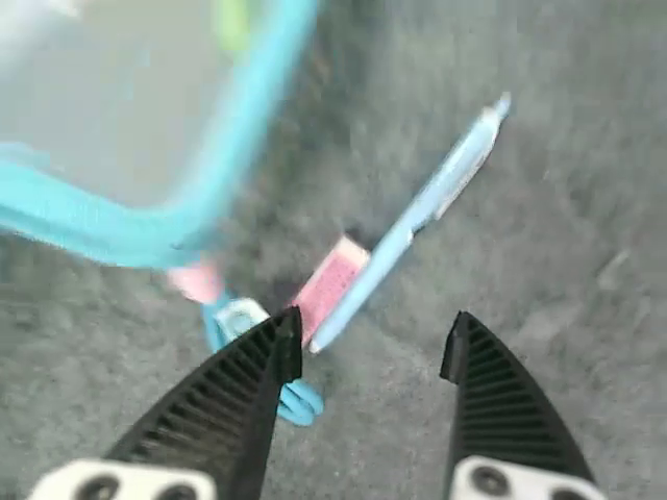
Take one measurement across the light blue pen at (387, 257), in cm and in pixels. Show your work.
Physical size ≈ 14.7 cm
Endpoints: (313, 353), (511, 100)
Size in the image = √((511 − 313)² + (353 − 100)²) = 321 px
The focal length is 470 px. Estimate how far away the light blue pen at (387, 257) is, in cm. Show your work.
Distance = focal length × physical size / size in the image = 470 × 14.7 / 321 = 21.5 cm
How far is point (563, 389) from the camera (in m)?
0.237
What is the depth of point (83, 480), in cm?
7.0
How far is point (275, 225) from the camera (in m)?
0.216
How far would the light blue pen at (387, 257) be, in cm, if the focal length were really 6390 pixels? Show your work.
Distance = focal length × physical size / size in the image = 6390 × 14.7 / 321 = 292.6 cm
